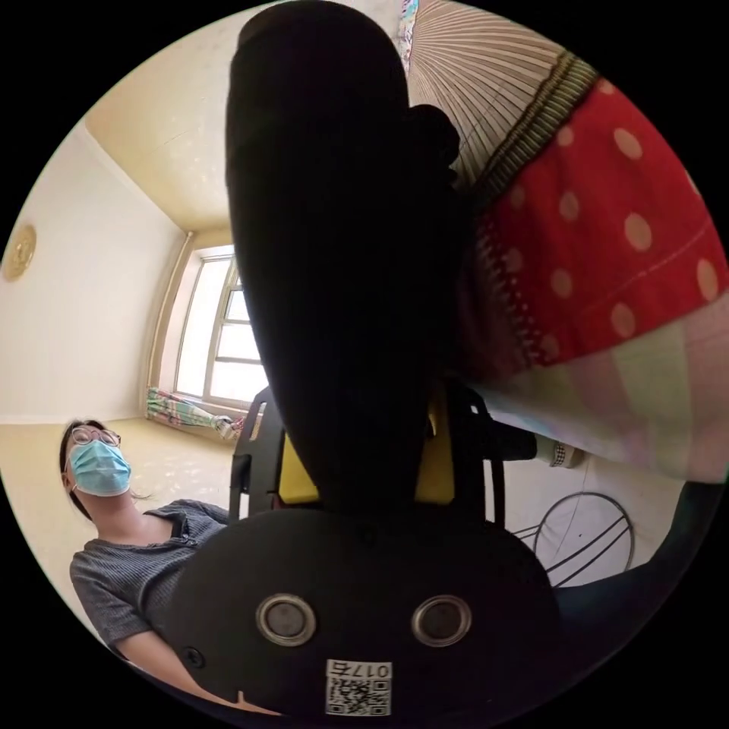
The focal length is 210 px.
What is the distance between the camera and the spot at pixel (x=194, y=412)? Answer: 1.45 m
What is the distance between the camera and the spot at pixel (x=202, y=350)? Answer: 1.82 m
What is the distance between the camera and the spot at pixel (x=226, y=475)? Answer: 1.03 m
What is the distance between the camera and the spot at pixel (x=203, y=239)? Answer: 1.66 m
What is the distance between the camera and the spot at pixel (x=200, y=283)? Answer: 1.88 m
